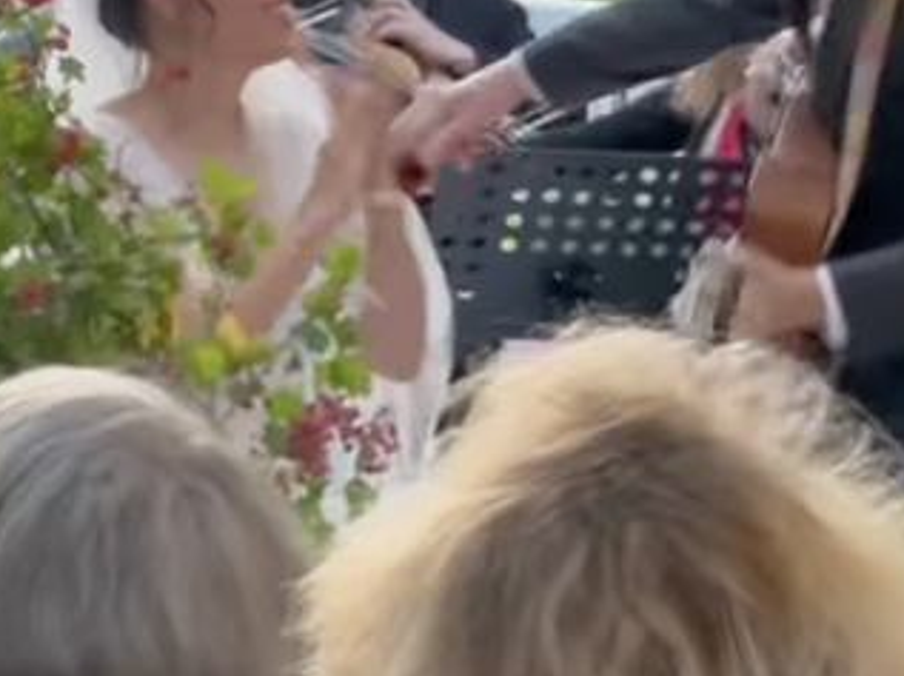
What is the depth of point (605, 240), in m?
4.691
